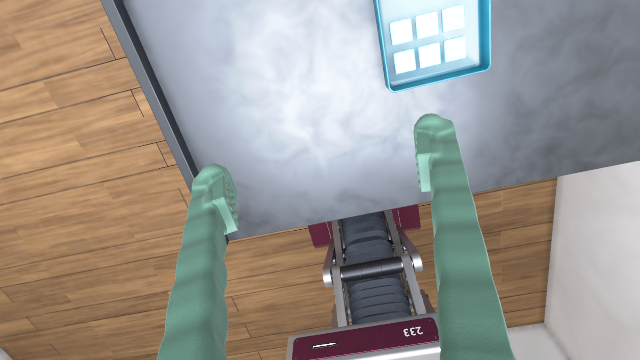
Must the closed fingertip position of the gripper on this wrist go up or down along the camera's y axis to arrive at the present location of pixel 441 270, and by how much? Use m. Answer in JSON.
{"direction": "down", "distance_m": 0.032}

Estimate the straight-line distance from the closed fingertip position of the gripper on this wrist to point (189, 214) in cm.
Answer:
7.2

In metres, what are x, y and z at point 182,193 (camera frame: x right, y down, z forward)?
(-0.721, 0.071, 1.697)

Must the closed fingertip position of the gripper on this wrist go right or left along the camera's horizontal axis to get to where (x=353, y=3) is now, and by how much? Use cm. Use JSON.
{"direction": "right", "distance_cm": 5.1}

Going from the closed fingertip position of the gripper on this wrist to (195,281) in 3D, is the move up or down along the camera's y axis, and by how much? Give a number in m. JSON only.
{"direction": "down", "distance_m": 0.040}

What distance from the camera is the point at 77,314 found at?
2.099 meters

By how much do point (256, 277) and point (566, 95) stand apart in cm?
176.6

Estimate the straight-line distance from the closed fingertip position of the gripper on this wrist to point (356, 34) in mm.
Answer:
413

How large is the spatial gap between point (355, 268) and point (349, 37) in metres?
0.568

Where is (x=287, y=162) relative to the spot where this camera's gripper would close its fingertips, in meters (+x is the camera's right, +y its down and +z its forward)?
(-0.063, -0.023, 0.442)

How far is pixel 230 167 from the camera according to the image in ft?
2.037

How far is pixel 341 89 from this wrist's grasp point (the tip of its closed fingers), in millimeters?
409

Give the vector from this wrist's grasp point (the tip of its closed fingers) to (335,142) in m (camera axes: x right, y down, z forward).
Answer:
(0.028, -0.058, 0.424)

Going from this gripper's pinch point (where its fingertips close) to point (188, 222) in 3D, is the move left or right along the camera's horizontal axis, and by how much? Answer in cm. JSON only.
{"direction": "left", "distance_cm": 5.3}

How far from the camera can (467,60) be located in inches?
20.81

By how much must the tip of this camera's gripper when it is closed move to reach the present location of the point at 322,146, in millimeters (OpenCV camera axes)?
(4, -51, 427)

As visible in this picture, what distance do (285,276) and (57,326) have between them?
1.599 meters

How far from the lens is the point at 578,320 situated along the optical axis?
5.623 ft

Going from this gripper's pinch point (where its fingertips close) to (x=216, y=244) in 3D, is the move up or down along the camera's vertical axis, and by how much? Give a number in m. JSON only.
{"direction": "down", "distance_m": 0.034}

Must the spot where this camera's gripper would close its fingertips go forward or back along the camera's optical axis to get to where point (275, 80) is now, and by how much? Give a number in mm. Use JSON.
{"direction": "forward", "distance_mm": 376}
